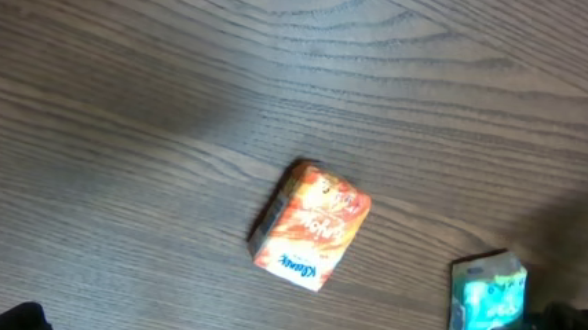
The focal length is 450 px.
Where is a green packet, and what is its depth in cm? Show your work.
Location: (489, 279)
Edges: (451, 301), (523, 305)
Size in pixels = √((523 − 451)² + (305 − 301)²) = 72 px
Real size ≈ 5.4 cm
Distance = focal length × real size / size in pixels = 450 × 5.4 / 72 = 33.8 cm
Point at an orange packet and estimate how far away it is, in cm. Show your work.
Location: (317, 211)
Edges: (280, 275), (337, 176)
Size in pixels = √((337 − 280)² + (275 − 176)²) = 114 px
Real size ≈ 7.5 cm
Distance = focal length × real size / size in pixels = 450 × 7.5 / 114 = 29.6 cm
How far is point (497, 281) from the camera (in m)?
0.332
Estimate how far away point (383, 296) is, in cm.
34.9
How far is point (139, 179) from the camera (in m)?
0.285
